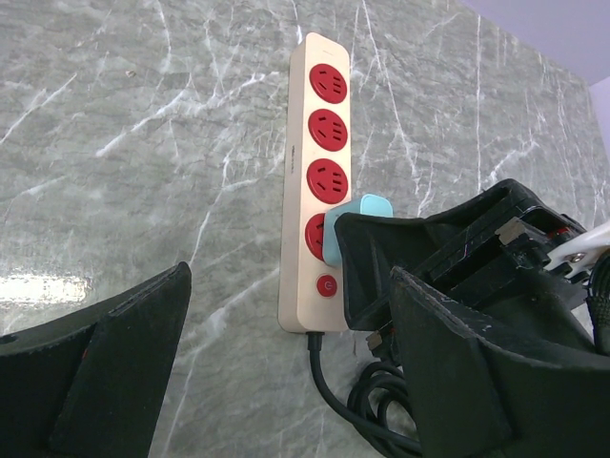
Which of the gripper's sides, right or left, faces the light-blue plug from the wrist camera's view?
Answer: Right
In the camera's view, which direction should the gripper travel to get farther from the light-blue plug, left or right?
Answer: Left
